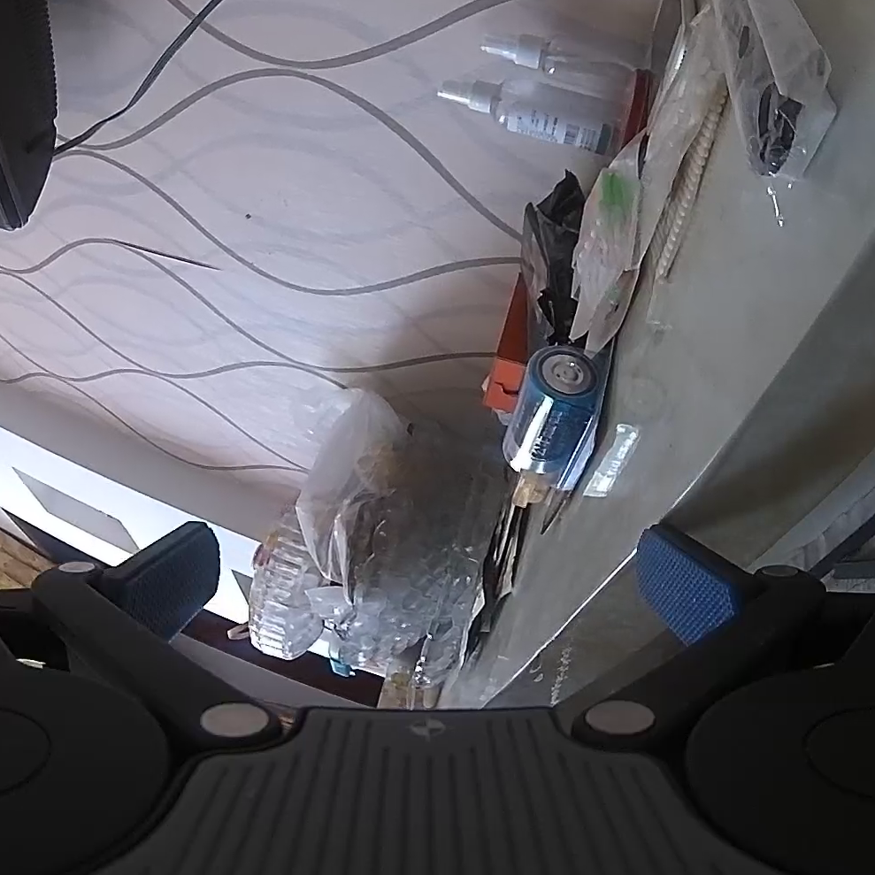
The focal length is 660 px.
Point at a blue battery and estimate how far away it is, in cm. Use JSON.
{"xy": [558, 402], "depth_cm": 28.1}
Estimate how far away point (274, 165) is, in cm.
60.2
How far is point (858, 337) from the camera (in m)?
0.093
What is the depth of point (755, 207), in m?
0.135
